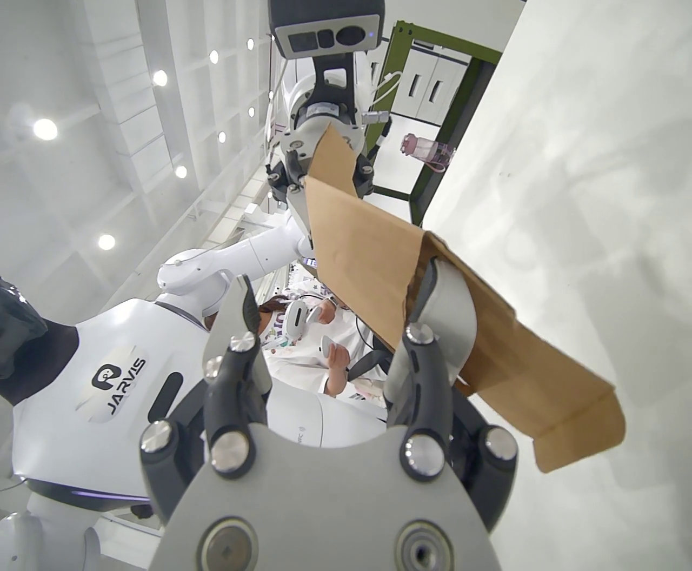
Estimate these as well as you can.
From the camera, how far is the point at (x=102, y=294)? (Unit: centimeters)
about 411.8 cm
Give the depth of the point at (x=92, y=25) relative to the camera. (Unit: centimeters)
about 291.0 cm
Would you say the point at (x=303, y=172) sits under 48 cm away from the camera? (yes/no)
yes
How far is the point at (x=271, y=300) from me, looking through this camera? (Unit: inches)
about 43.0 in
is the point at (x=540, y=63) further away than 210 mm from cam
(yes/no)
yes
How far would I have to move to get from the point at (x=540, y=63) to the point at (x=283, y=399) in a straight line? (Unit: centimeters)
about 63.2 cm
